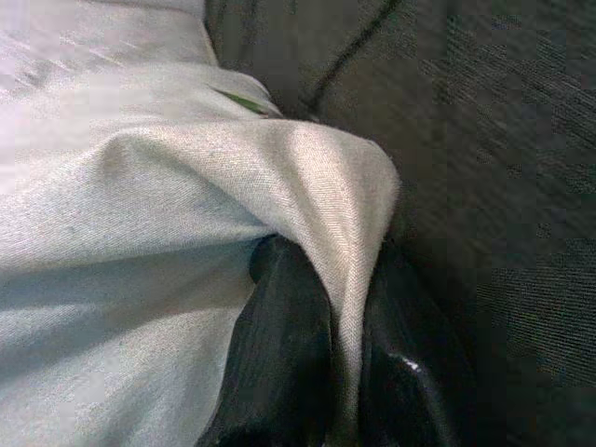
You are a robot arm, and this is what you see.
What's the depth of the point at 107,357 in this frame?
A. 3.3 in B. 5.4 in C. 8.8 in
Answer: A
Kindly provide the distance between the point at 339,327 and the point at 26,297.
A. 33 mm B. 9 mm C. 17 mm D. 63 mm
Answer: D
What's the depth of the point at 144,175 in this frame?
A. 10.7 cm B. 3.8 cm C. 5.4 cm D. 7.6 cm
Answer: D
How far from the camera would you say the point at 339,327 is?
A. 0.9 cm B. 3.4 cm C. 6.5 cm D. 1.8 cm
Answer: C
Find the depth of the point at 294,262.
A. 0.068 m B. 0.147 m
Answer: A
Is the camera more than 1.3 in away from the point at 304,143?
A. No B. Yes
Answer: B
